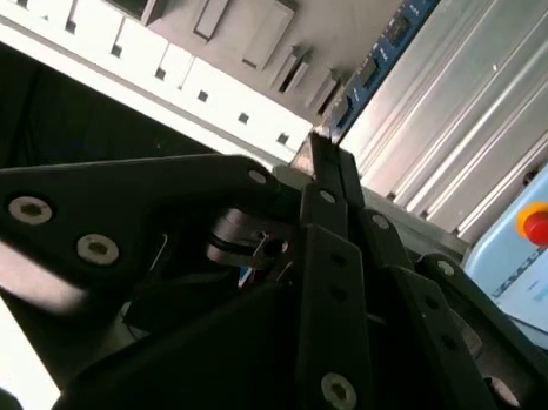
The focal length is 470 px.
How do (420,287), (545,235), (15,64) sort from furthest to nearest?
(15,64)
(545,235)
(420,287)

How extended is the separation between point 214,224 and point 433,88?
327 mm

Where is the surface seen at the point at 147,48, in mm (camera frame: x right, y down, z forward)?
(-105, -130, 390)

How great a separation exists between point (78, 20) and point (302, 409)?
0.402m

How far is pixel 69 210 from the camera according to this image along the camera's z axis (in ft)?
0.260

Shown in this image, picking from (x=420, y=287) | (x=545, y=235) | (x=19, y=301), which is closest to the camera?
(x=19, y=301)

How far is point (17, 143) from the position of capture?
4.514 feet

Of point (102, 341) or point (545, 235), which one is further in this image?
point (545, 235)

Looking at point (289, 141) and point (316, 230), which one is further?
point (289, 141)

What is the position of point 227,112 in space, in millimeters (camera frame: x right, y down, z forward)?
(-41, -82, 415)

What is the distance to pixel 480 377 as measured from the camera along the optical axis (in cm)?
8.1

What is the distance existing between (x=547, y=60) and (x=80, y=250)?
40.4 cm

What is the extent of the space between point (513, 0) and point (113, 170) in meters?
0.361

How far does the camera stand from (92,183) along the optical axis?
8.7 cm

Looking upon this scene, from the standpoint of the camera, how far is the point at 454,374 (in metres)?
0.078

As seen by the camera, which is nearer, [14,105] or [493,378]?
[493,378]

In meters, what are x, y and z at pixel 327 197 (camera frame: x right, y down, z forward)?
(0.014, -0.002, 0.125)

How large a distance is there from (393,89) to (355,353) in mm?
346

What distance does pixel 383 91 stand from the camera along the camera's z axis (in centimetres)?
38.9

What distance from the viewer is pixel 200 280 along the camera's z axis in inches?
4.30

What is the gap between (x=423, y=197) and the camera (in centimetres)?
44.2

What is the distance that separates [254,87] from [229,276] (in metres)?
0.301

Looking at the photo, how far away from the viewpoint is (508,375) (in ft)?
0.332
